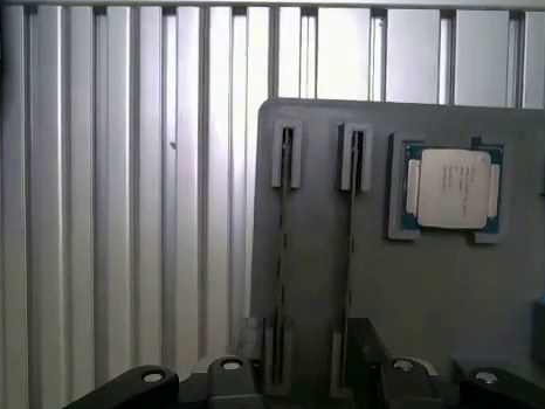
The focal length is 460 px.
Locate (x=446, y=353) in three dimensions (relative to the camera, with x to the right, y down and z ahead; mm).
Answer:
(99, 85, 262)

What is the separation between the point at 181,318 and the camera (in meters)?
0.27

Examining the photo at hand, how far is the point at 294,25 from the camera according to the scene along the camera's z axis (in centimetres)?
26.2

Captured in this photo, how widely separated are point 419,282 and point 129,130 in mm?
187

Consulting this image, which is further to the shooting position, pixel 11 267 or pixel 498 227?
pixel 11 267

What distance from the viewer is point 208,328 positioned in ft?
0.89

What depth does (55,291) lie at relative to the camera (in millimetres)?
269

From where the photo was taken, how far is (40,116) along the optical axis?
266 mm

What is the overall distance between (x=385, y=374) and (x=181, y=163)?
0.623ft

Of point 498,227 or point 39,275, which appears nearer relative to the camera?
point 498,227

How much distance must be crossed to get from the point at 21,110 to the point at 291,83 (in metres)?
0.16

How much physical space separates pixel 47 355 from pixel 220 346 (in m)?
0.10

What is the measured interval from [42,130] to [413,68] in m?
0.22

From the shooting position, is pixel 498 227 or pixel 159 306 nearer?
pixel 498 227

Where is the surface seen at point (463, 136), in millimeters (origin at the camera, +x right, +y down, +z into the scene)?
(107, -38, 256)

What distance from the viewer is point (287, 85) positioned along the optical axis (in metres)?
0.26

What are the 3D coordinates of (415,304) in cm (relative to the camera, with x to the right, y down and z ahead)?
(8.1, 5.7, 26.0)

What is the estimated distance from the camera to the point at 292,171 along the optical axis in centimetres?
23.5

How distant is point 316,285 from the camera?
260 millimetres

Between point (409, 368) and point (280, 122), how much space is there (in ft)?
0.50

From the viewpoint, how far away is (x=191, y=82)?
26.4cm
